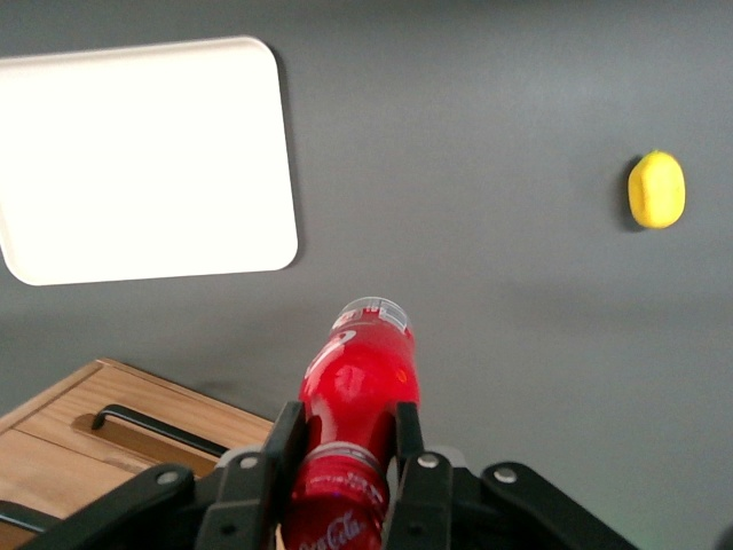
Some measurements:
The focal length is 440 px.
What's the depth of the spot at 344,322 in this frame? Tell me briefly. The estimated depth of the spot at 344,322 from the camera is 9 inches.
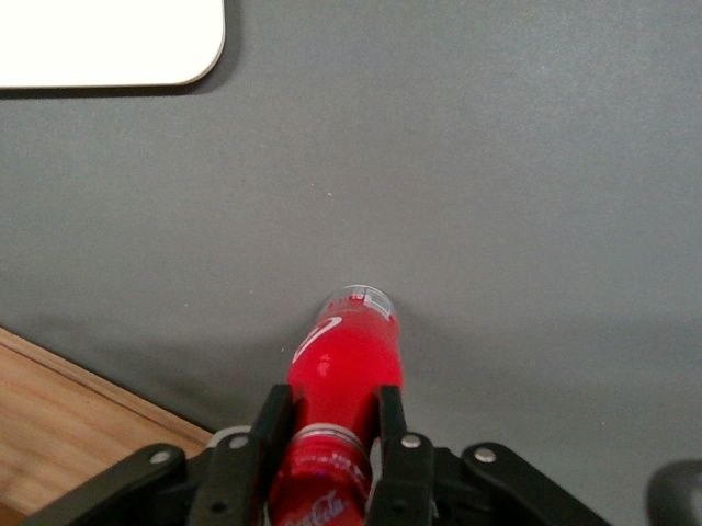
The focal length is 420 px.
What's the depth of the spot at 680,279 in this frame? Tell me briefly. The estimated depth of the spot at 680,279 from the camera is 11 inches.
